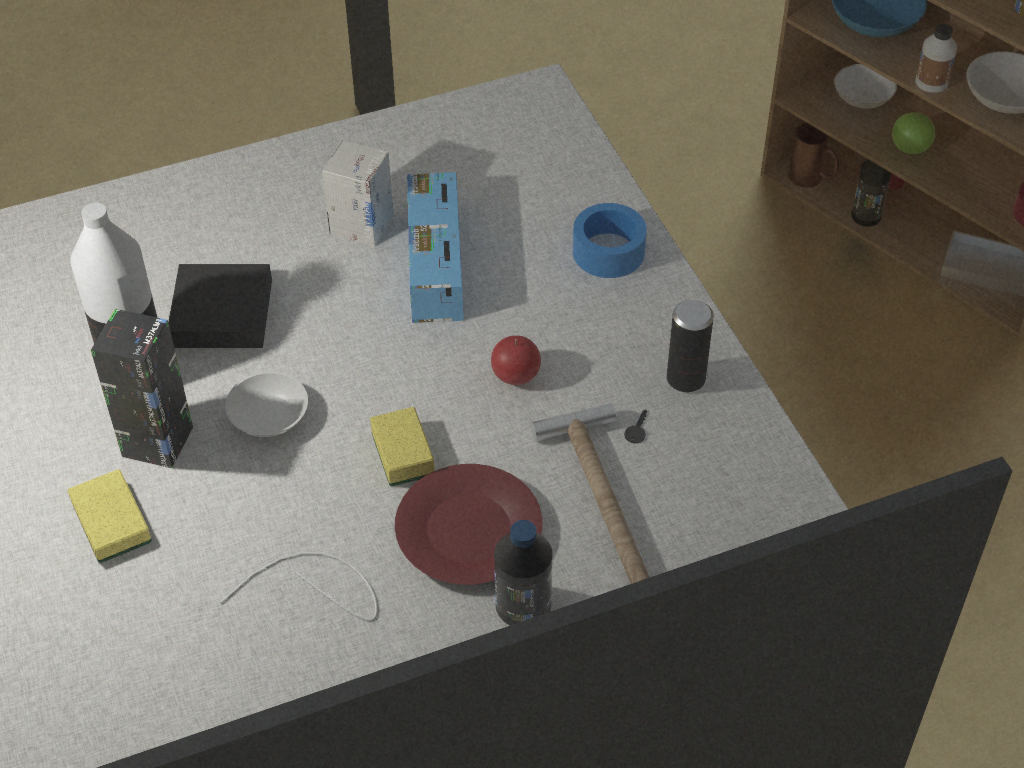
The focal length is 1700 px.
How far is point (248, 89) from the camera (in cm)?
368.5
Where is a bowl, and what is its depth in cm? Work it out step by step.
Pixel: (266, 404)
Edge pixels: (225, 404), (307, 404)
Size in pixels = 307 − 225 = 82 px
Physical size ≈ 10.8 cm
Distance from the camera = focal length × physical size / size in pixels = 1700 × 10.8 / 82 = 223.9 cm
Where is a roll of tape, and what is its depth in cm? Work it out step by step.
Pixel: (609, 224)
Edge pixels: (573, 240), (645, 240)
Size in pixels = 645 − 573 = 72 px
Physical size ≈ 10.2 cm
Distance from the camera = focal length × physical size / size in pixels = 1700 × 10.2 / 72 = 240.8 cm
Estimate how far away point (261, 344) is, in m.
2.335
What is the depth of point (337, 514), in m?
2.160
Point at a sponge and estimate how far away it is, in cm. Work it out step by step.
Pixel: (402, 446)
Edge pixels: (378, 453), (425, 438)
Size in pixels = √((425 − 378)² + (453 − 438)²) = 49 px
Physical size ≈ 6.3 cm
Distance from the camera = focal length × physical size / size in pixels = 1700 × 6.3 / 49 = 218.6 cm
